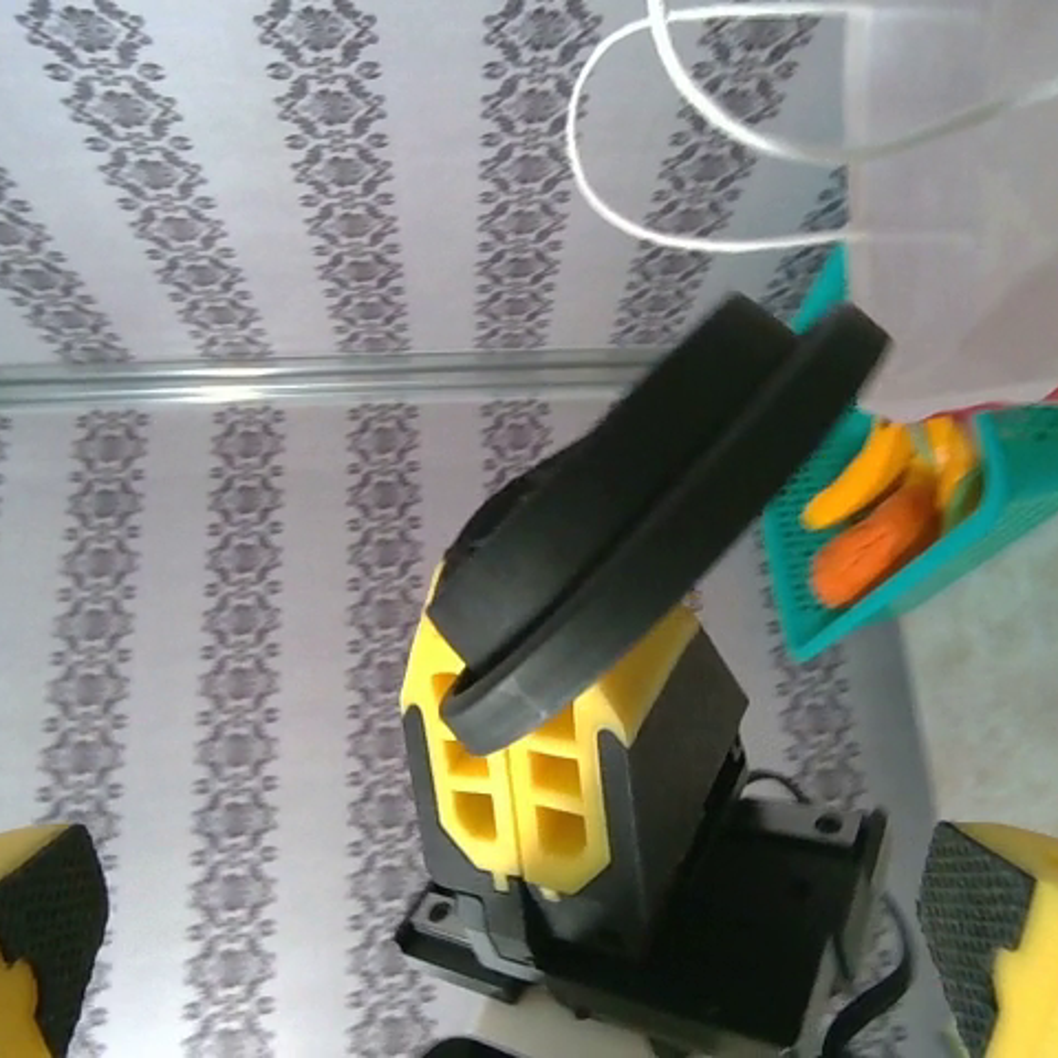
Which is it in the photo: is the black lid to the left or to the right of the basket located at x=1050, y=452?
Left.

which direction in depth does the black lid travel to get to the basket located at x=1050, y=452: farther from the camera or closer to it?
Farther.

